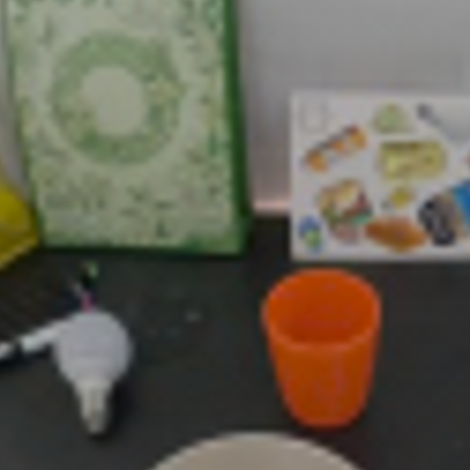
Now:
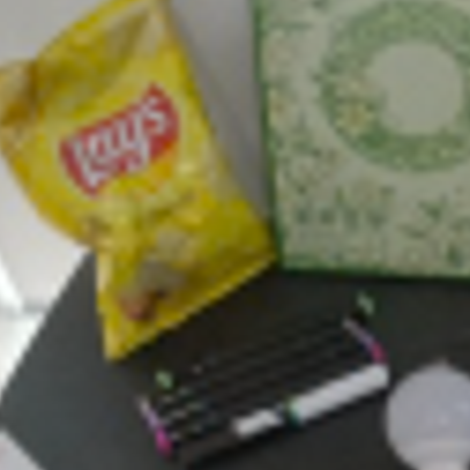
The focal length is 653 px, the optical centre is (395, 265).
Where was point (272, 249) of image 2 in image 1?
[36, 230]
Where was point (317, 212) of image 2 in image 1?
[60, 199]
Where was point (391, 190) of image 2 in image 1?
[107, 180]
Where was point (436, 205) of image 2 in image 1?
[140, 190]
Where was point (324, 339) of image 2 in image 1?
[56, 295]
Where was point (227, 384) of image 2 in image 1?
out of view
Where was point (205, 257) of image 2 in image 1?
out of view
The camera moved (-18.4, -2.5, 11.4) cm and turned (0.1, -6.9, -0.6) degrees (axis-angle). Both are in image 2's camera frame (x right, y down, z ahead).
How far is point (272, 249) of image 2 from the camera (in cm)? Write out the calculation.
Same point in image 1: (36, 230)
Lens distortion: too large to triangulate
Estimated depth: about 49.8 cm
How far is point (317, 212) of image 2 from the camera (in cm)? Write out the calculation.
Same point in image 1: (60, 199)
Lens distortion: too large to triangulate
Estimated depth: about 46.6 cm
